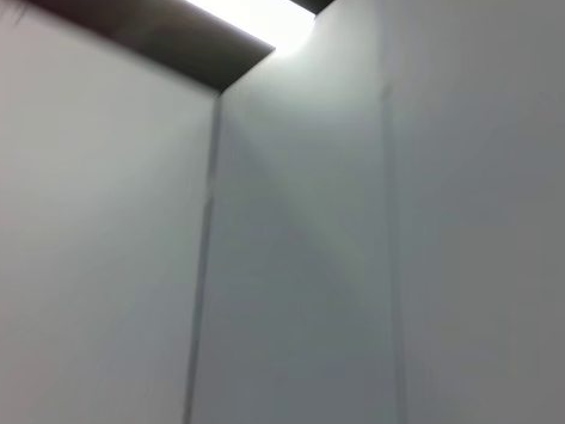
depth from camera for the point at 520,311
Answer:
63 cm.
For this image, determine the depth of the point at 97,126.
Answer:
114 cm.
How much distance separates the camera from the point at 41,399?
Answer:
92 cm.
